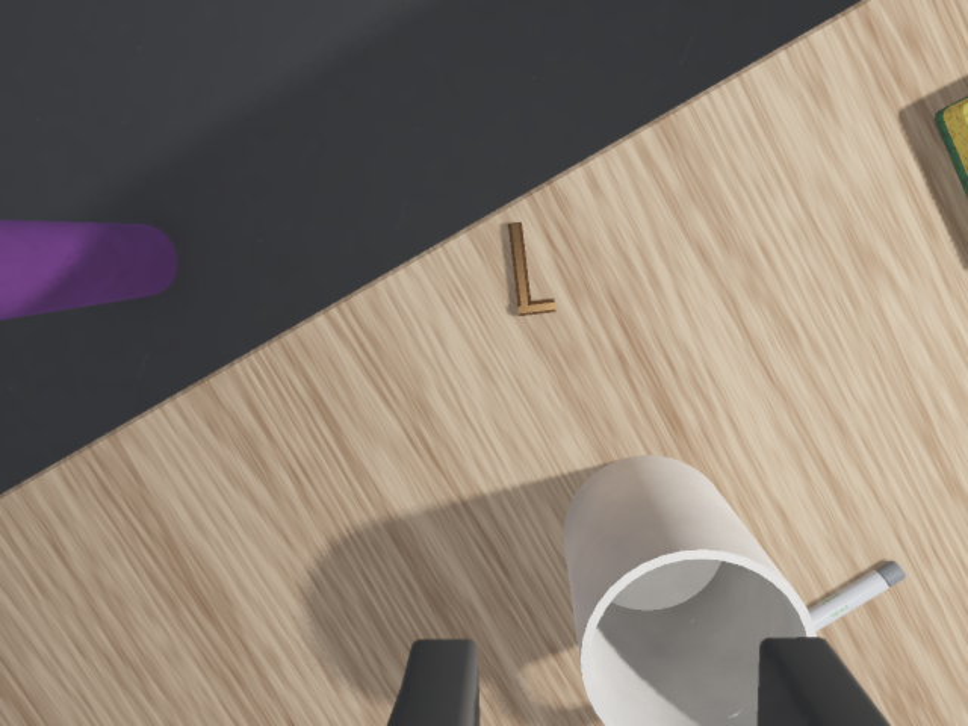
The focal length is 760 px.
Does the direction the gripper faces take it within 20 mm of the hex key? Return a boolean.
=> False
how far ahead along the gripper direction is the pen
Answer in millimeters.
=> Still 251 mm.
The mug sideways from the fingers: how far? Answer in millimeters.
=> I'd say 61 mm to the right.
